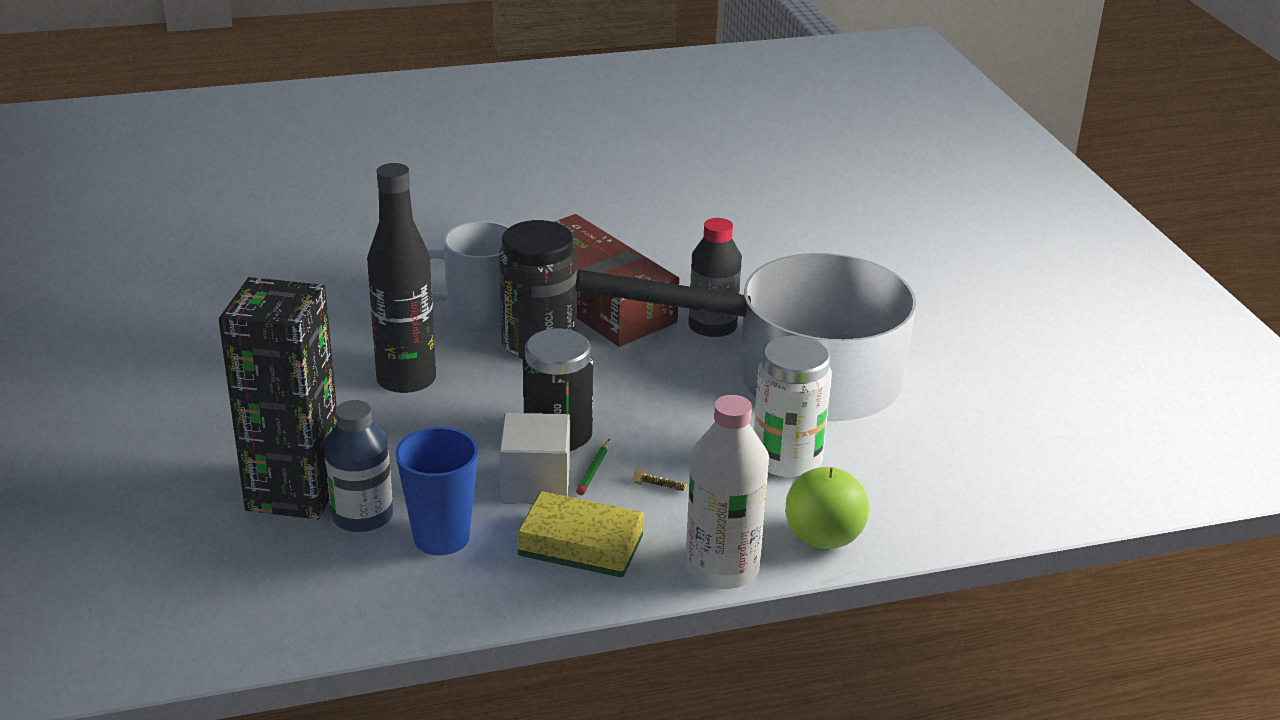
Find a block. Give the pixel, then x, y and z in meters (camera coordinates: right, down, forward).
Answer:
[534,456], at (-0.094, 0.086, 1.437)

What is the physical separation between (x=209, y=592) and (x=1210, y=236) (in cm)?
292.0

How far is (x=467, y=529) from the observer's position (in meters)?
1.41

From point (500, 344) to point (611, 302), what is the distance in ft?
0.41

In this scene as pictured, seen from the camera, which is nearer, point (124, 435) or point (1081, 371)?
point (124, 435)

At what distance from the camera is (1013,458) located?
154.4 centimetres

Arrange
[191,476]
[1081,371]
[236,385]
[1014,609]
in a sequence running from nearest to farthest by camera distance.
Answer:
1. [236,385]
2. [191,476]
3. [1081,371]
4. [1014,609]

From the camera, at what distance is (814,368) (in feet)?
4.74

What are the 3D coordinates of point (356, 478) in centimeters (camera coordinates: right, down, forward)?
(-24.4, 10.2, 139.6)

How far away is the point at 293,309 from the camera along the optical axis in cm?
135.1

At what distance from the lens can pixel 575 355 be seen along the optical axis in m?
1.48

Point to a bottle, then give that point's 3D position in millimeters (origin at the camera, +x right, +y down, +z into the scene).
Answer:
[400, 290], at (-229, -66, 1547)

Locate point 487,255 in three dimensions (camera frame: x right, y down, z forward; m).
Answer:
(-0.164, -0.113, 1.748)

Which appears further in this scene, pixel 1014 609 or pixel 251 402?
pixel 1014 609

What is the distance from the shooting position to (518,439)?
1.45 metres

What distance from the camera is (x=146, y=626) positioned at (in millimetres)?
1321

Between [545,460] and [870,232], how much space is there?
2.104 ft

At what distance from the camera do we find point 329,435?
1.40 meters

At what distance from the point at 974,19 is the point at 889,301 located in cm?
190.9
